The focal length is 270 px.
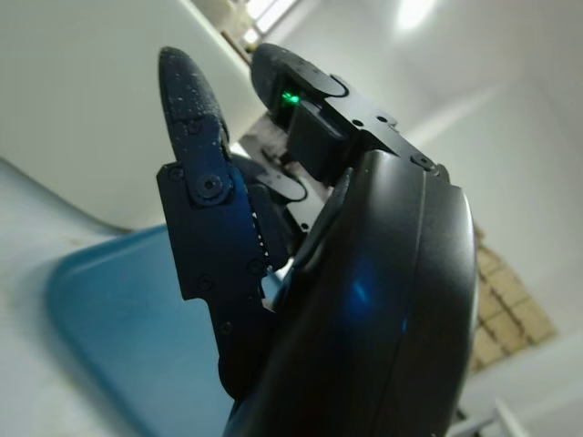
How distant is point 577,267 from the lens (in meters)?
2.581

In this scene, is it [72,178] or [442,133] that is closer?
[72,178]

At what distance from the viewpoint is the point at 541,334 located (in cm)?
264.8

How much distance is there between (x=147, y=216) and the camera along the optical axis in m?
0.233

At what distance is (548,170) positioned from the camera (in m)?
2.622

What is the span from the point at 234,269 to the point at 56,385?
5.99 inches

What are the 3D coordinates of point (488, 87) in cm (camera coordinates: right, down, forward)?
(220.3, -134.3, 287.9)

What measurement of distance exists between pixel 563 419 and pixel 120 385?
404.3 centimetres

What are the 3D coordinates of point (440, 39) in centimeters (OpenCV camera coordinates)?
(182.5, -200.6, 311.6)

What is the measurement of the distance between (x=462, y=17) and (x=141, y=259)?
13.457 ft

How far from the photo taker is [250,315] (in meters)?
0.070

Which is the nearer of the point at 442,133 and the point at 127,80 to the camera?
the point at 127,80

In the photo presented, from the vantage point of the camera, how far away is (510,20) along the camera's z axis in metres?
2.637

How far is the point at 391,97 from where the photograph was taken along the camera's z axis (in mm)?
3317

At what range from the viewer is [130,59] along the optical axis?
0.549 feet

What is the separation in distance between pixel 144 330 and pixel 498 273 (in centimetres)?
353.7

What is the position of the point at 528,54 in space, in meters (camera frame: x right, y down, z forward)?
(2.473, -1.600, 2.653)

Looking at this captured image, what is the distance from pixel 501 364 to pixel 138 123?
3.927 m

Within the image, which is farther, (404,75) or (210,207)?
(404,75)

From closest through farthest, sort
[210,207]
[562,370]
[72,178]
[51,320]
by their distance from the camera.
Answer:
1. [210,207]
2. [51,320]
3. [72,178]
4. [562,370]

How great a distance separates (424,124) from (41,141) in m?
3.588

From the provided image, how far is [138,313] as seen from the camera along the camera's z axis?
203 millimetres

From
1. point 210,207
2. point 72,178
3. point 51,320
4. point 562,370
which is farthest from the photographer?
point 562,370
